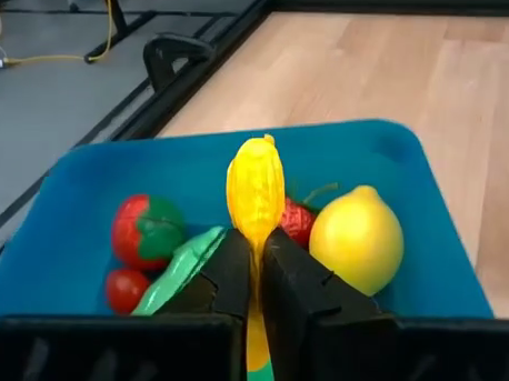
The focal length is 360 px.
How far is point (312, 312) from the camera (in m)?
0.060
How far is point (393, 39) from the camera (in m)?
0.350
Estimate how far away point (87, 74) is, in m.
2.371
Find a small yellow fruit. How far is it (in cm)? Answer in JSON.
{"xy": [357, 232], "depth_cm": 16.1}
